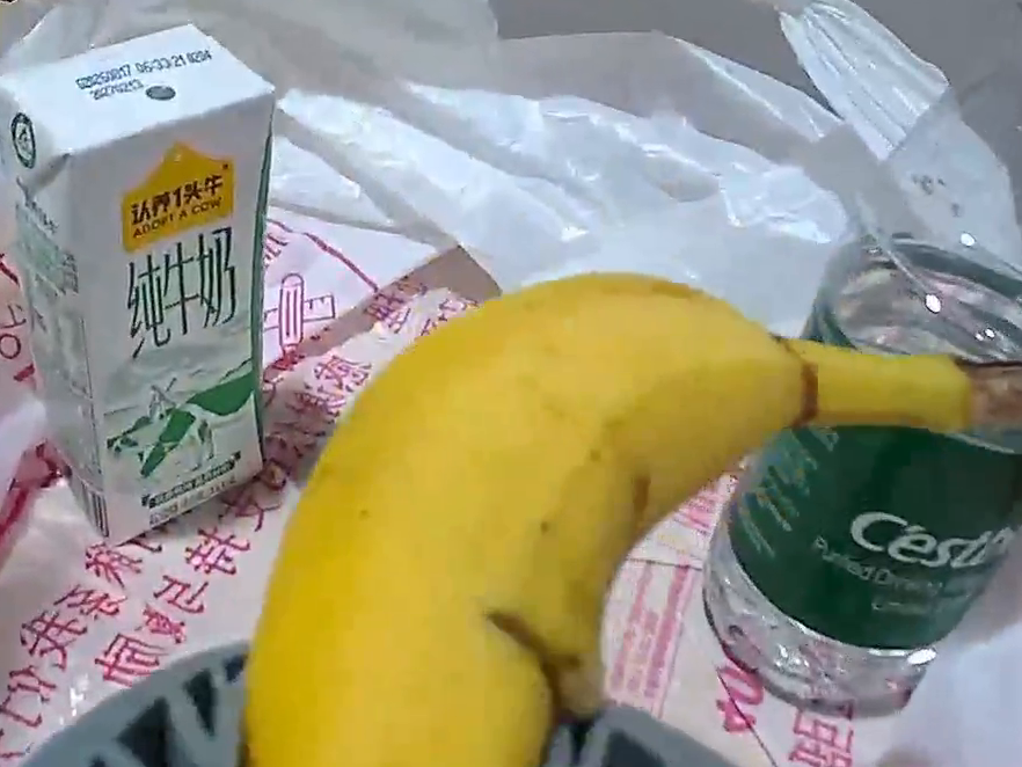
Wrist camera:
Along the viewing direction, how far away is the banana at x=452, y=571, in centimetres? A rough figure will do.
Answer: 10
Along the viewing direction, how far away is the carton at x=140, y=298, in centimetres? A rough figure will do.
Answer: 24
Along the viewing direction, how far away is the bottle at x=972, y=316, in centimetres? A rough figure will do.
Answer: 20
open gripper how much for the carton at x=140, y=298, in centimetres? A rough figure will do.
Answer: 5
